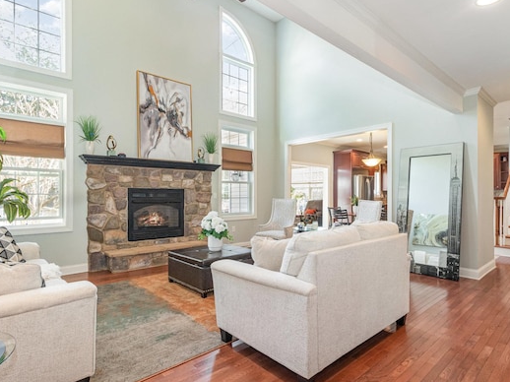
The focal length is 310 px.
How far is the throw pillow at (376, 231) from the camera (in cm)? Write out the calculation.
Edge pixels: (358, 232), (398, 228)
True size ≈ 32.9 cm
Size in the image = sqrt((398 - 358)^2 + (232 - 228)^2) = 40 px
Distance from the camera = focal length * true size / size in the image = 310 * 32.9 / 40 = 255.0 cm
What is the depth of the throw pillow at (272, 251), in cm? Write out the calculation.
Edge pixels: (250, 240), (289, 240)
True size ≈ 27.9 cm
Size in the image = 289 - 250 = 39 px
Distance from the camera = focal length * true size / size in the image = 310 * 27.9 / 39 = 221.8 cm
